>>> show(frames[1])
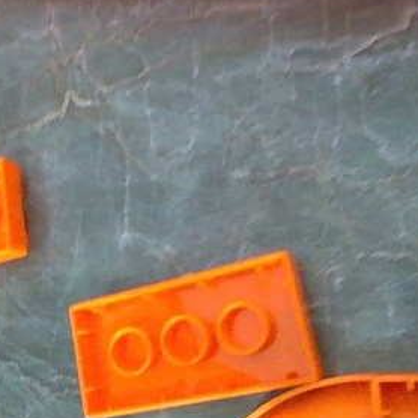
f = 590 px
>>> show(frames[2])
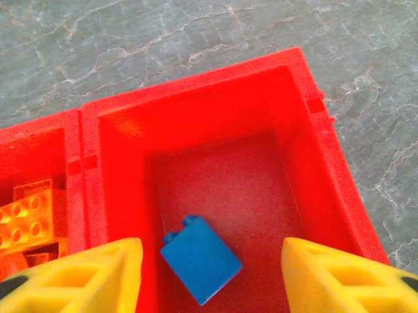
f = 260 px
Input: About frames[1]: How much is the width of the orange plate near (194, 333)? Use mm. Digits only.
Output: 32
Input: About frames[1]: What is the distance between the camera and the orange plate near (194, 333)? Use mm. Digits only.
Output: 155
